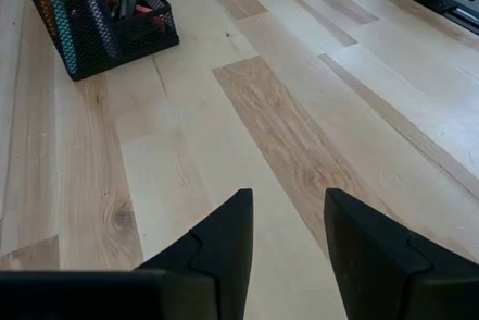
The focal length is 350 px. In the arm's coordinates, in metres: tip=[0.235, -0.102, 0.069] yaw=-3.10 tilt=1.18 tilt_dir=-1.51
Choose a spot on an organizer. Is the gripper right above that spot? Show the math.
Organizer: at (105, 12)
Going straight down, the gripper lands at: (292, 313)
Offset right in the picture ≈ -0.144 m
Offset up in the picture ≈ 0.231 m
Picture right, in the arm's axes = (cos(yaw), sin(yaw)) = (cos(-3.10), sin(-3.10)) = (-0.999, -0.042)
Picture up, in the arm's axes = (-sin(yaw), cos(yaw)) = (0.042, -0.999)
Move = offset right × picture right + offset up × picture up = -0.144 × (-0.999, -0.042) + 0.231 × (0.042, -0.999) = (0.154, -0.225) m
Goal = tip + move = (0.235, -0.102) + (0.154, -0.225) = (0.389, -0.327) m
Distance to move = √(0.154² + (-0.225)²) = 0.273 m
Lined up (within 0.02 m)? 0.273 ≥ 0.02, so no
